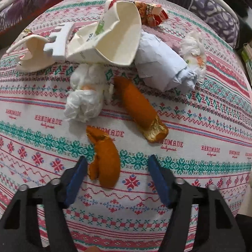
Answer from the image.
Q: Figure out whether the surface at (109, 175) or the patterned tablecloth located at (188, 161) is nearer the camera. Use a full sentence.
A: Of the patterned tablecloth located at (188, 161) and the surface at (109, 175), the one in front from the camera's view is the surface at (109, 175).
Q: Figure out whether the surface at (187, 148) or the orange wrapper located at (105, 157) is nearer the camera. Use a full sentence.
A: Of the orange wrapper located at (105, 157) and the surface at (187, 148), the one in front from the camera's view is the orange wrapper located at (105, 157).
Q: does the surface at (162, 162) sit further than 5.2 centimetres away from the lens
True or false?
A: True
